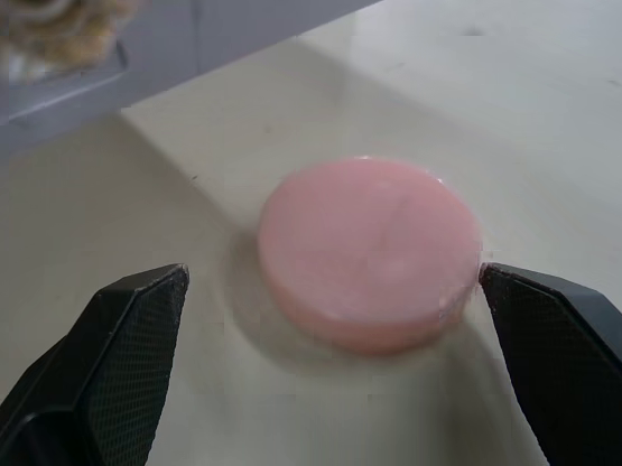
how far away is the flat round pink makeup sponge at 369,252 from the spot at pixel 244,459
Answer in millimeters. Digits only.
49
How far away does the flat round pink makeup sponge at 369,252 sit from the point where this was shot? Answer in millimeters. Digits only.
100
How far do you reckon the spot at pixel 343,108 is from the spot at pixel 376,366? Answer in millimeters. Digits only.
101
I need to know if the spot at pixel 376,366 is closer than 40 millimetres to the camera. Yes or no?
No
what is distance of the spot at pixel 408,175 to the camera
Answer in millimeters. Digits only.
117
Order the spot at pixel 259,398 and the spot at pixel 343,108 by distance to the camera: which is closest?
spot at pixel 259,398
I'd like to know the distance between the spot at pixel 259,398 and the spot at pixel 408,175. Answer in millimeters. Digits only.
66
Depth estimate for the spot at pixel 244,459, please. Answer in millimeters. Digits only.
83
